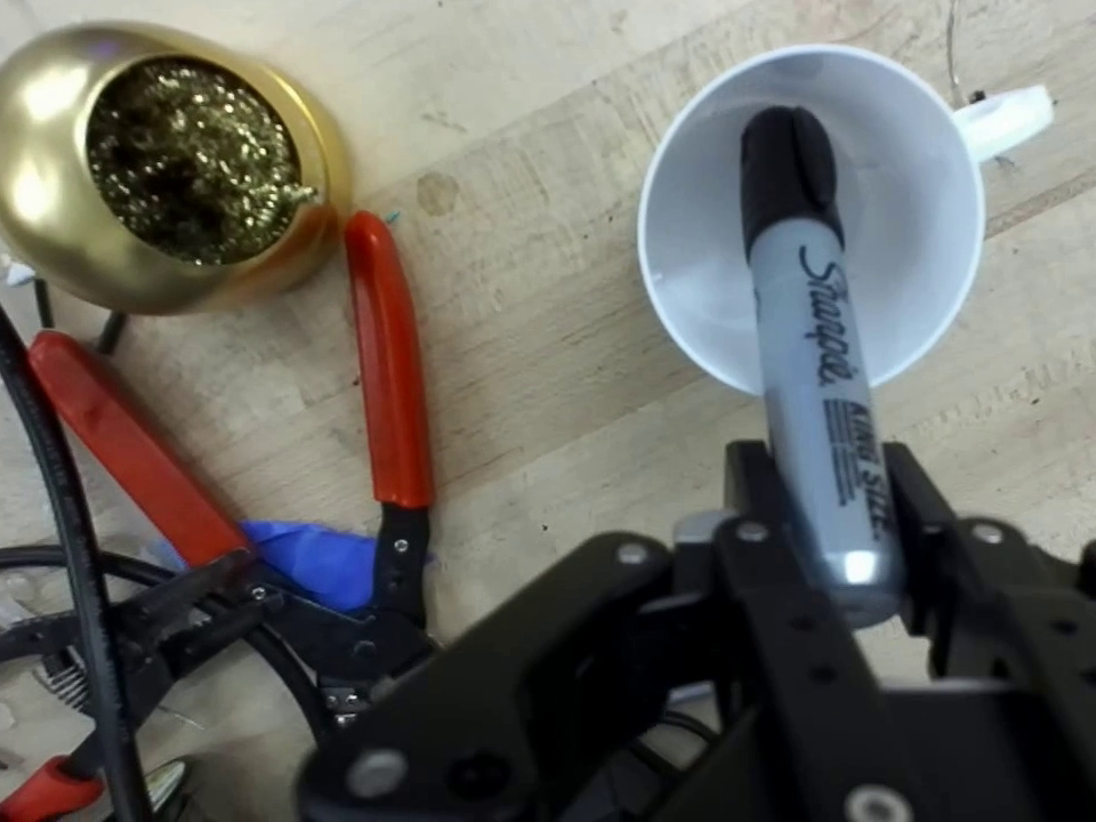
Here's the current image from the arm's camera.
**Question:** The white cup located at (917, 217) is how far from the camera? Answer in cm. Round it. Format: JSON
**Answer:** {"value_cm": 19}

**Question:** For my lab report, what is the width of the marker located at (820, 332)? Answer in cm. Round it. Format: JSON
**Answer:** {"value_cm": 2}

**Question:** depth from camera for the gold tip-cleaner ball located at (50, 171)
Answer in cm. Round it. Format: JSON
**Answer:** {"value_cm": 17}

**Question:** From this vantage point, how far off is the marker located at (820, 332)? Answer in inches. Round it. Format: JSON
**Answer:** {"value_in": 7}

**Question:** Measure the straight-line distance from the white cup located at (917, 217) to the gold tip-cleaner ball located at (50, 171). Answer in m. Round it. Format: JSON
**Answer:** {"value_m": 0.19}

